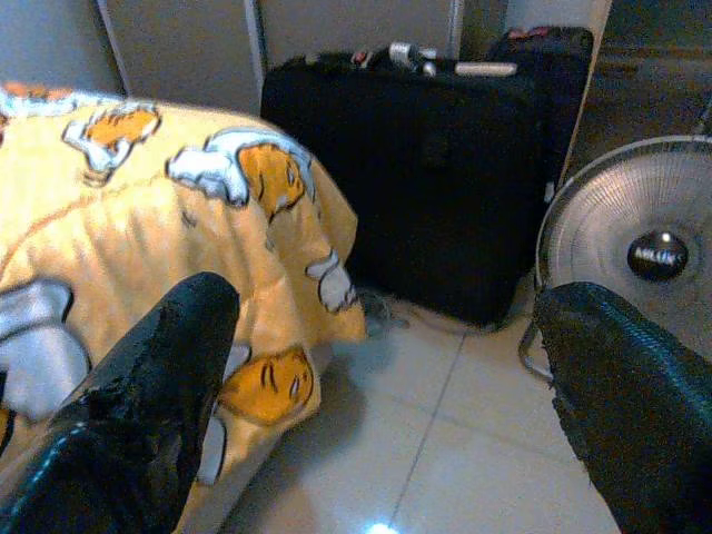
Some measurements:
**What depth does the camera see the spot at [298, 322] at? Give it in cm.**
66.4 centimetres

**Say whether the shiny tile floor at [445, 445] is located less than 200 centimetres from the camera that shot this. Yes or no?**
Yes

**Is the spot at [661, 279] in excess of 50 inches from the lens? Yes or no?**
No

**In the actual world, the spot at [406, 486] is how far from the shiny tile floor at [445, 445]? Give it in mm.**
121 millimetres

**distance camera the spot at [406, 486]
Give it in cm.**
85.4 centimetres

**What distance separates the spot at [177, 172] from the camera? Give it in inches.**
22.3 inches

